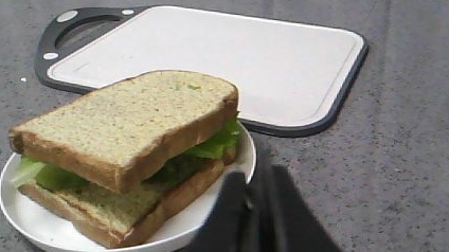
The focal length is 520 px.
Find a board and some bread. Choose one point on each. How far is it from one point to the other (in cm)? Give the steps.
Board: pixel (220, 52), depth ~ 59.5 cm
Bread: pixel (129, 123), depth ~ 34.9 cm
Offset across the image ~ 7.3 cm
Depth offset = 59.5 - 34.9 = 24.6 cm
Total distance = sqrt(offset across the image**2 + depth offset**2) = sqrt(7.3**2 + 24.6**2) = 25.7 cm
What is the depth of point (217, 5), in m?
0.75
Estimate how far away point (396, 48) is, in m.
0.62
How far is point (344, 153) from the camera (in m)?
0.43
